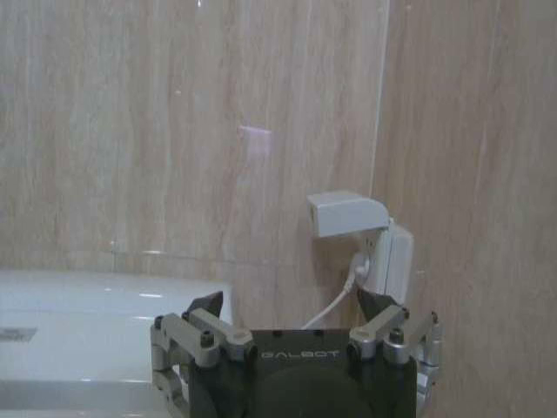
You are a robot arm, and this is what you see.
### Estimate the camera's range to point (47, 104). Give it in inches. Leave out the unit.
17.7

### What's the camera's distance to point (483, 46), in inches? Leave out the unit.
14.0

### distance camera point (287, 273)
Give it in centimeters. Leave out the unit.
51.2

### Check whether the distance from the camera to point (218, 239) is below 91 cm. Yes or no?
yes

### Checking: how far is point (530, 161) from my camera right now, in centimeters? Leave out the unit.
29.2

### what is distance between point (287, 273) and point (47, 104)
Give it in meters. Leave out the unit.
0.449

